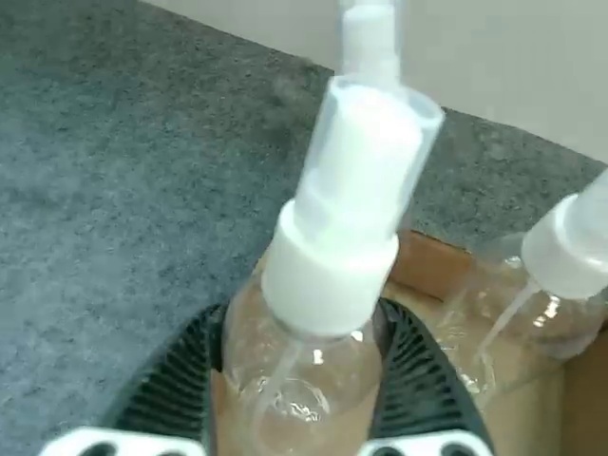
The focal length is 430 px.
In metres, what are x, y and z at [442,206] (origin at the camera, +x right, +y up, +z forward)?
(0.077, 0.013, 0.259)

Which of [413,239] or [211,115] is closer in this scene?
[413,239]

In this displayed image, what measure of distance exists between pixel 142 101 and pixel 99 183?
7.8 cm

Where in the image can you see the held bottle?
(286, 408)

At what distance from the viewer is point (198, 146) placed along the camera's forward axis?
0.279m

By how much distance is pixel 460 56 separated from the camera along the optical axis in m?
0.284

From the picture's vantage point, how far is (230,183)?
10.32 inches

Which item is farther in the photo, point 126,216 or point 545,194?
point 545,194

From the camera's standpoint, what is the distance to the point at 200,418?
3.11 inches

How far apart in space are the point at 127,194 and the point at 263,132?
95 mm

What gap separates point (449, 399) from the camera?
0.278 ft

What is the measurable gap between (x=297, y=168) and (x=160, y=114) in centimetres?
10.6

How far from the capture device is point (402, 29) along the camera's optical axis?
11.41 inches

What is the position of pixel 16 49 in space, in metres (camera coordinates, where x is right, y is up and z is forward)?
(-0.232, 0.139, 0.331)

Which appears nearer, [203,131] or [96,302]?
[96,302]

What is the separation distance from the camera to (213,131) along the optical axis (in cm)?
28.8

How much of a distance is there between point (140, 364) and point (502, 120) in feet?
0.893

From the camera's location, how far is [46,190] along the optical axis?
0.253m
